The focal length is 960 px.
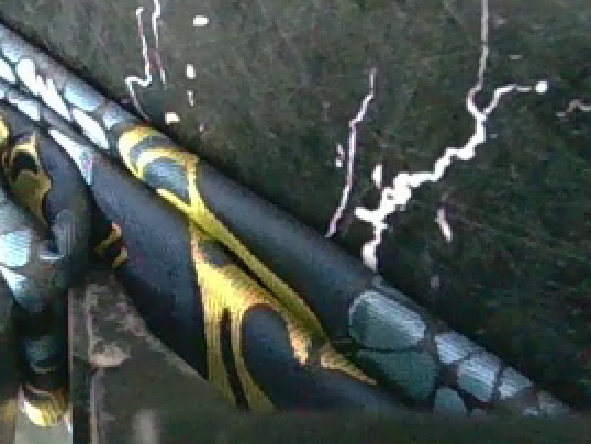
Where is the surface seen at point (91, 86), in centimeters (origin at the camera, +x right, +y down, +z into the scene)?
(-2.9, -1.9, 13.2)

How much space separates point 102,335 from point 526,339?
4.4cm

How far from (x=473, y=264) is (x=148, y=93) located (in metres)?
0.049

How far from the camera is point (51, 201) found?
0.131m

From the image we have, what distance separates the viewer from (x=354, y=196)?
4.19 inches

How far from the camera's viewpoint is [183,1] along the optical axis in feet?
0.366

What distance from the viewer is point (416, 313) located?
0.338 feet

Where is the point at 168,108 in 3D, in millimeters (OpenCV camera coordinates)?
(-17, -15, 124)

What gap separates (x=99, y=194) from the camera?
12.9 cm

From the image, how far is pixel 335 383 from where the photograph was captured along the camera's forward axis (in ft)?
0.343

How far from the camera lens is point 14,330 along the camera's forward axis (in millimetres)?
127

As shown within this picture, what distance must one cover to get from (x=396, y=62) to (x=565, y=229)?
21 mm

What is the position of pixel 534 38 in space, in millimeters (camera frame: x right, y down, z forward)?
(19, -15, 83)

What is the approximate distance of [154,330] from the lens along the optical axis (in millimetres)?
124

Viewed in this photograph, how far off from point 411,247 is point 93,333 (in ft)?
0.117

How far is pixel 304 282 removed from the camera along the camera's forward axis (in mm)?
110
